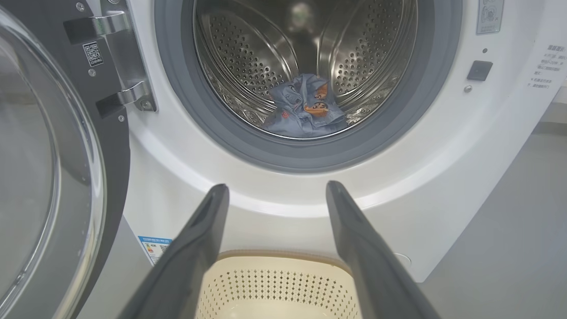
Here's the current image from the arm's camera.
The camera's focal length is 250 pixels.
**Question:** Compared with the surface at (x=199, y=158), is the steel drum @ (x=264, y=43) closer to the camera?
**Answer:** No.

**Question:** Compared with the surface at (x=394, y=241), is the surface at (x=243, y=53) closer to the camera?
**Answer:** No.

**Question:** Compared with the surface at (x=482, y=97), is the surface at (x=247, y=168) closer to the camera?
**Answer:** No.

**Question:** Compared with the surface at (x=69, y=4), is the surface at (x=137, y=115) closer to the camera?
**Answer:** No.

**Question:** Let me check the distance from the steel drum @ (x=264, y=43) to the surface at (x=482, y=97).
**Answer:** Approx. 17.6 in.

**Question:** Distance, the surface at (x=69, y=4) to the surface at (x=243, y=53)?
**Answer:** Approx. 16.5 in.

**Question:** How much distance lies between the surface at (x=199, y=158) and the surface at (x=137, y=115), point to point?
**Answer:** Approx. 3.9 in.

**Question:** What's the straight distance from the surface at (x=394, y=241) over to the surface at (x=247, y=168)?
**Answer:** Approx. 11.0 in.

